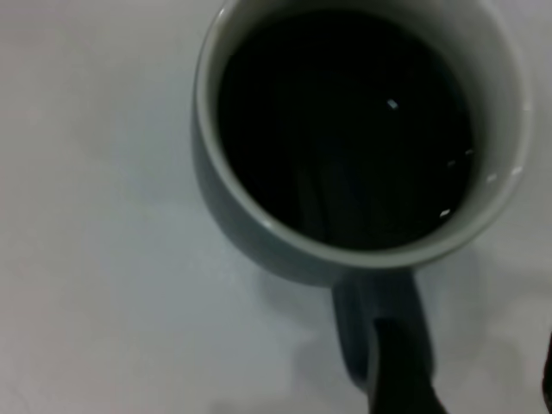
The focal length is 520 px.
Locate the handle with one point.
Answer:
(357, 323)

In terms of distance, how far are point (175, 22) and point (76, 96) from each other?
4.1 centimetres

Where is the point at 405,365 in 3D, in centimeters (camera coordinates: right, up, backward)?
(2.5, -2.9, -9.8)

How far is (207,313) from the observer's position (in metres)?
0.170

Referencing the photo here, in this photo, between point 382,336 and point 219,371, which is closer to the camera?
point 382,336

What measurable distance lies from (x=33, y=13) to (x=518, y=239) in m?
0.179

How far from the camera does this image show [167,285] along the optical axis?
17.0 cm

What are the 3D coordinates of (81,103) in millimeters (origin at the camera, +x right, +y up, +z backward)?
(-62, 35, -173)

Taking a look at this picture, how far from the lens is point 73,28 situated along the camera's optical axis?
175 mm

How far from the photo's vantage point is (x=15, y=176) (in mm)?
170

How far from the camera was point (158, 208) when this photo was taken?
6.76 inches

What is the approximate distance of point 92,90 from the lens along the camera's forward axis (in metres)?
0.173

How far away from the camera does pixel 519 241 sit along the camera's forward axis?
0.593 feet

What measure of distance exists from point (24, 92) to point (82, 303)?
2.79 inches

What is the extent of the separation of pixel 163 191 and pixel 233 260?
0.032 metres

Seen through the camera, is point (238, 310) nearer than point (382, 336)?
No

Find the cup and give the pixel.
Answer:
(260,233)

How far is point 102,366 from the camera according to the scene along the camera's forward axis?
0.167m
